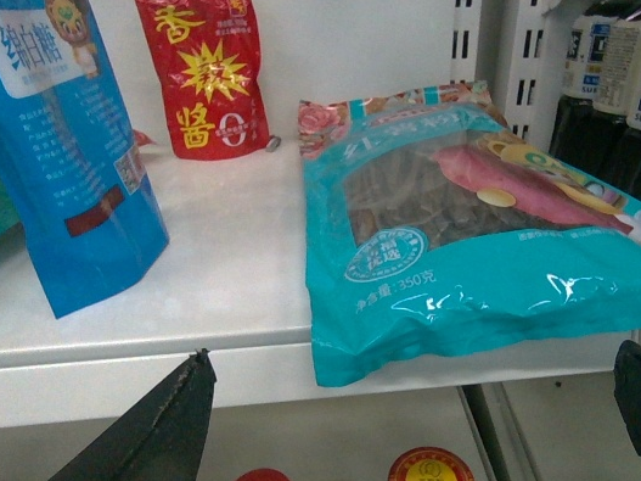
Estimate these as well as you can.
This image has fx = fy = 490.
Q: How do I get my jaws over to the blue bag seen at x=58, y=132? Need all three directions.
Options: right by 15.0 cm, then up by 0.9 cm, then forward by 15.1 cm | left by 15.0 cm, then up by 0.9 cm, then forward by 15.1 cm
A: left by 15.0 cm, then up by 0.9 cm, then forward by 15.1 cm
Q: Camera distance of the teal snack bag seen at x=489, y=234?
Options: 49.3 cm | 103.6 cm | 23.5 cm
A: 23.5 cm
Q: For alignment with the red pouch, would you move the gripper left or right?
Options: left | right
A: left
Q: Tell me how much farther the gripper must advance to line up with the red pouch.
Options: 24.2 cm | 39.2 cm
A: 39.2 cm
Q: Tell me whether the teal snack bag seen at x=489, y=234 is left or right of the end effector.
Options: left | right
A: right
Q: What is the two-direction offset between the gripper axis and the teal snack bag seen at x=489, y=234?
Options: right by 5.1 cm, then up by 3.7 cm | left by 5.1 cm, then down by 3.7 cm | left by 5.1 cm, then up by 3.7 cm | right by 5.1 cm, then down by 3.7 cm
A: right by 5.1 cm, then down by 3.7 cm
